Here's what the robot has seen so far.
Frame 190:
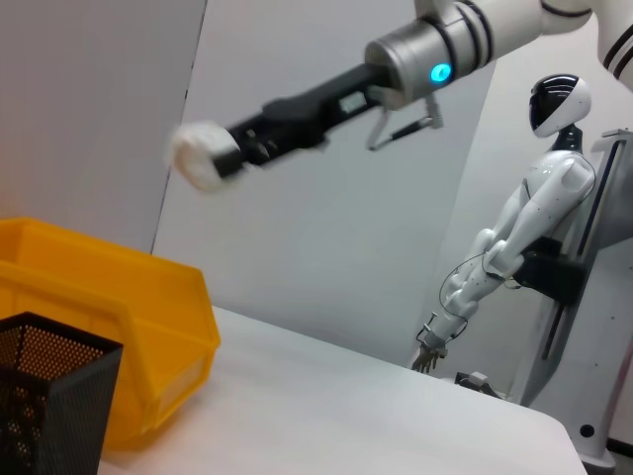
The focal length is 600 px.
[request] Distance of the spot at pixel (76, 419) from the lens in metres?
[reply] Roughly 0.342m.
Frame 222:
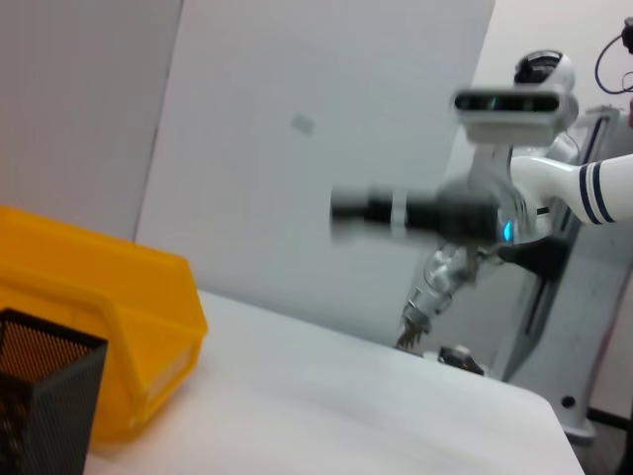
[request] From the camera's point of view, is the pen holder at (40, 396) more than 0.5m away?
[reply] No.
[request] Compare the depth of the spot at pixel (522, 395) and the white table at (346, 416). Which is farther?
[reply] The spot at pixel (522, 395).
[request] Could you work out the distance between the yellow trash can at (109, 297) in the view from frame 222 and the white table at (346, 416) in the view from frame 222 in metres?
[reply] Roughly 0.282m.
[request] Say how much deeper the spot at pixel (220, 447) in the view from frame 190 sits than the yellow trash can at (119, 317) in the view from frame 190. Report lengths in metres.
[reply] Roughly 0.079m.
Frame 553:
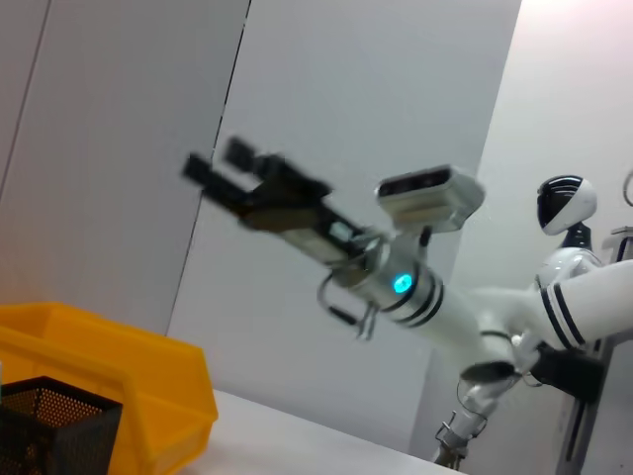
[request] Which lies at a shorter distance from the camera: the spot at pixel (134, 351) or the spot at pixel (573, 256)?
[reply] The spot at pixel (134, 351).
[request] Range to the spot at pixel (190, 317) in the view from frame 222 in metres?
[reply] Roughly 0.542m.
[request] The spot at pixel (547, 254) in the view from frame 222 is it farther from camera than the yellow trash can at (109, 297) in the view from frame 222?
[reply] Yes.
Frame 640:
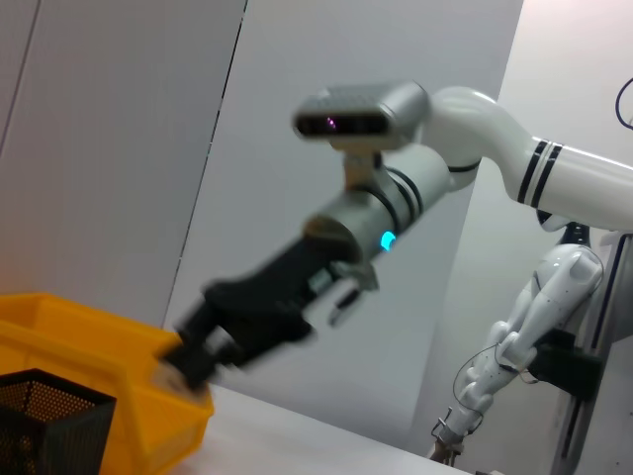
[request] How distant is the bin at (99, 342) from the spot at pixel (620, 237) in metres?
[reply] Roughly 1.806m.
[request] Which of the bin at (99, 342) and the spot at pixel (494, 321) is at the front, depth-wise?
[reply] The bin at (99, 342).
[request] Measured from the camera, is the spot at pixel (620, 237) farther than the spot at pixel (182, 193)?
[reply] Yes.
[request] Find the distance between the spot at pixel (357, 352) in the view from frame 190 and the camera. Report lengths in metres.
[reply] Roughly 0.868m.
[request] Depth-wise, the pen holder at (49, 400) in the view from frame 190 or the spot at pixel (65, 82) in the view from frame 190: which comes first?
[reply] The pen holder at (49, 400) in the view from frame 190.
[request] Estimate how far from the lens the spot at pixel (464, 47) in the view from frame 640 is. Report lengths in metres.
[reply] Roughly 0.871m.
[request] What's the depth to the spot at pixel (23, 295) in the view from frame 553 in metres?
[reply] Roughly 0.619m.
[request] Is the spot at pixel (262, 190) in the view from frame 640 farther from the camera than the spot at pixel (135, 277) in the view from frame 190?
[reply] Yes.
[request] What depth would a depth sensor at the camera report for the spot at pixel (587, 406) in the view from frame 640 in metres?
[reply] Roughly 1.891m.
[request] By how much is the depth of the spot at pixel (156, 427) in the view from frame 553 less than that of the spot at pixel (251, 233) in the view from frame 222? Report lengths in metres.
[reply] 0.256m.
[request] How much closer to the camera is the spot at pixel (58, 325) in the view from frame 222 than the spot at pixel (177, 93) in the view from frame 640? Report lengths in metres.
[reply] 0.435m.
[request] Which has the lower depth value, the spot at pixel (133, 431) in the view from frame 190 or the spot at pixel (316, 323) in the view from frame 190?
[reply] The spot at pixel (133, 431) in the view from frame 190.
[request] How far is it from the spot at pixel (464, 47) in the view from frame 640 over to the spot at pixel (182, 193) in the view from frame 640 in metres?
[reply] Roughly 0.459m.
